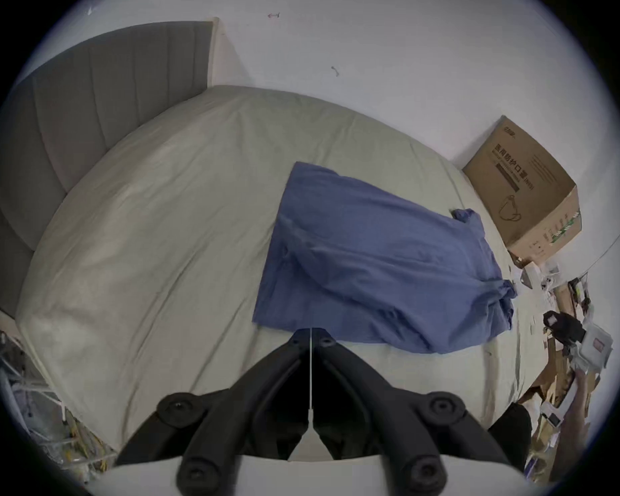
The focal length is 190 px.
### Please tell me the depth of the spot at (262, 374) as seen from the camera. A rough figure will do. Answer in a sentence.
Its depth is about 6 cm.

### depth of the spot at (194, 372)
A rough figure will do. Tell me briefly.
Roughly 14 cm.

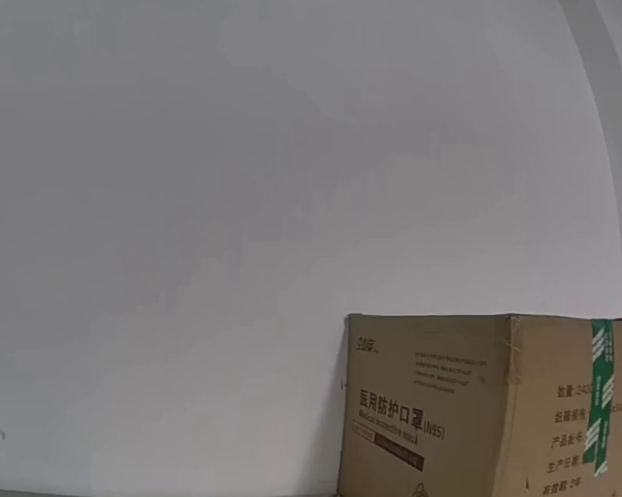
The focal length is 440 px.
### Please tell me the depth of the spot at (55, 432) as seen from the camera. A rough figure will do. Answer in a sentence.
Its depth is about 88 cm.

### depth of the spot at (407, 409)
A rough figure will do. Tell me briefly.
Roughly 88 cm.

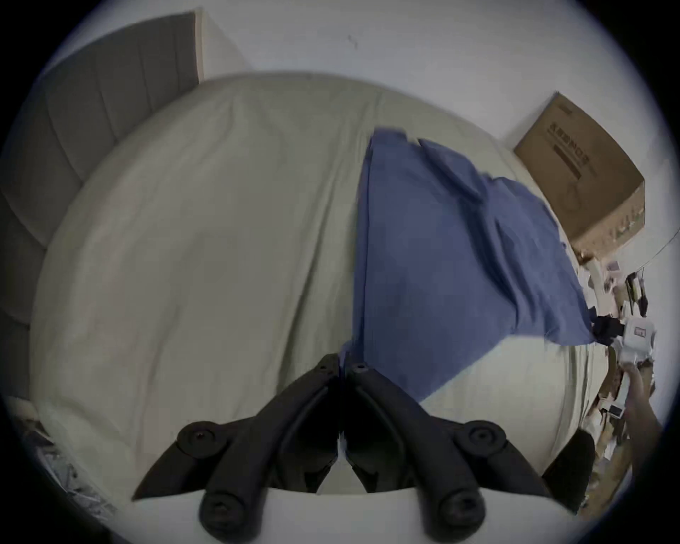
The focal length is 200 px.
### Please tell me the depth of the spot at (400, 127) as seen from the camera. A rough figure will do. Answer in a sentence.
Its depth is about 34 cm.

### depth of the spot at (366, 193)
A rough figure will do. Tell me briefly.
Roughly 22 cm.

